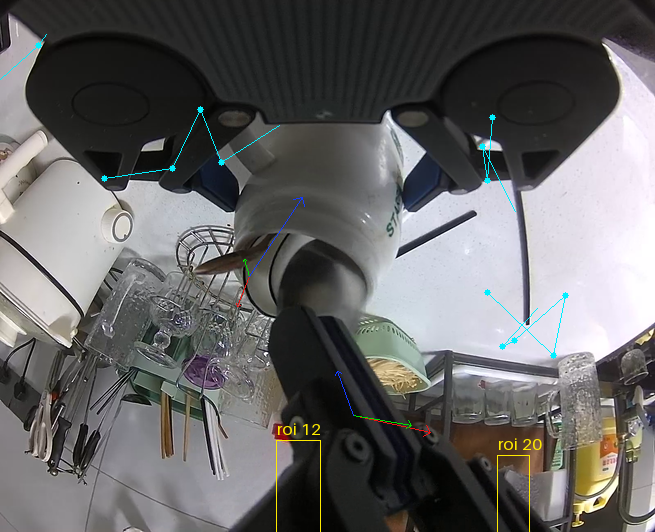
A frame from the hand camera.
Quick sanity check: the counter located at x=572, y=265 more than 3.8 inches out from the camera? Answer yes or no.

yes

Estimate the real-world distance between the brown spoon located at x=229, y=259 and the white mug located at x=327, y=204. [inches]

1.6

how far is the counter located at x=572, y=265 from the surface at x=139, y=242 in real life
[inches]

20.8

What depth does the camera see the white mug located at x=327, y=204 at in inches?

4.0

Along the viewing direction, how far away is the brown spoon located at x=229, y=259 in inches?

4.3

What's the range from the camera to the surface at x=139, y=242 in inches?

14.2

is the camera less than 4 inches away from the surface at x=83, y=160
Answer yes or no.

yes

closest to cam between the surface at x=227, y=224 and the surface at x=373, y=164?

surface at x=373, y=164

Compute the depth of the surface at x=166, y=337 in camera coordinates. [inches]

12.7

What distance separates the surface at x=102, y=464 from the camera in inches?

14.3

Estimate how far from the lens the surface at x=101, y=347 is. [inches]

12.1

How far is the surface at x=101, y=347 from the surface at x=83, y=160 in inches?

13.8

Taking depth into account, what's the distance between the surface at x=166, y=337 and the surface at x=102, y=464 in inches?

13.7

